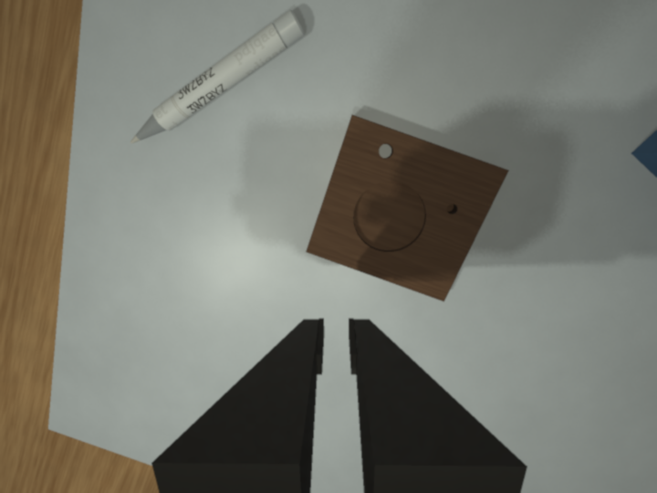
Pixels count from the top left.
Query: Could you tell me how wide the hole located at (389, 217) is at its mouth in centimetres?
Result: 3.8
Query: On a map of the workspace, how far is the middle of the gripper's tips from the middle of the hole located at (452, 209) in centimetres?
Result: 7.5
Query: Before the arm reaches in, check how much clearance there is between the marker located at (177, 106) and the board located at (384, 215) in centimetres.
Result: 4.4
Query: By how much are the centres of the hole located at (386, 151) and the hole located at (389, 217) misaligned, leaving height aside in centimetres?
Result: 3.4
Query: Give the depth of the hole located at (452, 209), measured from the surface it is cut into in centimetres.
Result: 0.8
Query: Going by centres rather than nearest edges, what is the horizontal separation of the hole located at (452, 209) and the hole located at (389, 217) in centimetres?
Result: 3.2
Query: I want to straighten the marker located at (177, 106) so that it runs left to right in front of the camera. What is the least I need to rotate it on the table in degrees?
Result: 30
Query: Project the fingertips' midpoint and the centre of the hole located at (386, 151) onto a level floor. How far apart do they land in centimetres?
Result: 8.1
